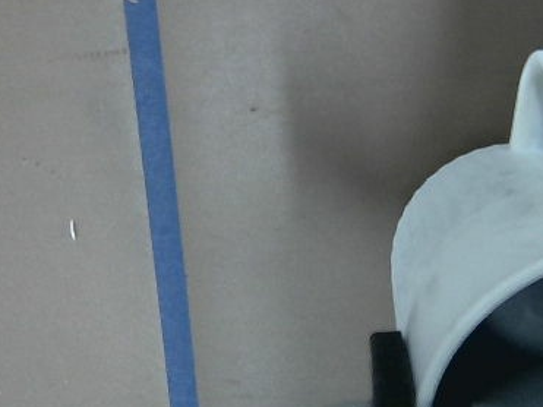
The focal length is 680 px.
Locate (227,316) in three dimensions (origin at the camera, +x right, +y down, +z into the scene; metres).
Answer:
(-0.016, 0.041, 0.255)

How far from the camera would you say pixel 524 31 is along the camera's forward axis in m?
0.211

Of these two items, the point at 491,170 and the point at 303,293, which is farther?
the point at 303,293

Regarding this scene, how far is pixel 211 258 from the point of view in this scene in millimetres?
249

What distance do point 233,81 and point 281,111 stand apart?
19 mm

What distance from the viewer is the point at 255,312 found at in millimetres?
254

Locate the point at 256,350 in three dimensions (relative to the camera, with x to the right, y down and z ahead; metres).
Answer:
(-0.005, 0.054, 0.258)

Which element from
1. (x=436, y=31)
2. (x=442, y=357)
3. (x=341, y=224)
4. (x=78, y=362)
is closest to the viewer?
(x=442, y=357)

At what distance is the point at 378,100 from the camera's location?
22.4cm

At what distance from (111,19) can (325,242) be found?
0.105 metres

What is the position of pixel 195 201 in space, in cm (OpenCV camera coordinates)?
(-2.6, -0.1, 24.3)

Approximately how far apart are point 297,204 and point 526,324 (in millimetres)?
86

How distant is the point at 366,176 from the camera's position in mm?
233

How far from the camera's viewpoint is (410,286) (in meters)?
0.166

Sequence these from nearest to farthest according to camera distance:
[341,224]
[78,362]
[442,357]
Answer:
[442,357]
[341,224]
[78,362]

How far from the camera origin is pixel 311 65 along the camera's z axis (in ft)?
0.734

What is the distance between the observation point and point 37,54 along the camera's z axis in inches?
9.23

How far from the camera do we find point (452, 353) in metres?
0.128

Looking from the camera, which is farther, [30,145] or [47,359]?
[47,359]

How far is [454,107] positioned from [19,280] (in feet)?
0.553

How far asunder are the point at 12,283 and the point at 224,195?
86 mm

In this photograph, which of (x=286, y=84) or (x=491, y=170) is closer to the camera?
(x=491, y=170)

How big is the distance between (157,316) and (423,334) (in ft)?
0.464
